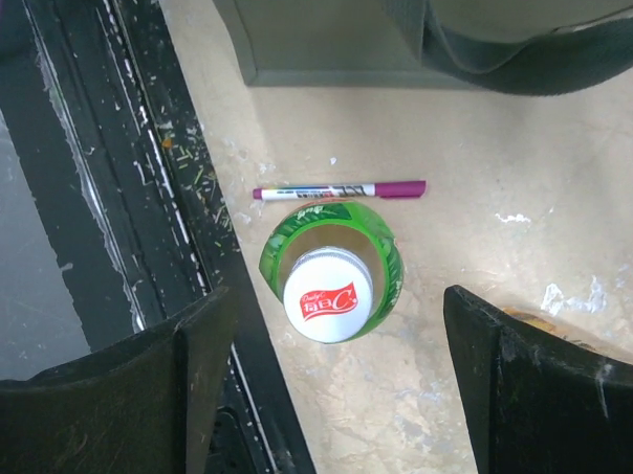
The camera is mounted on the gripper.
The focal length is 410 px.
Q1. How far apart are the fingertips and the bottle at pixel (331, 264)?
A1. 2.4 cm

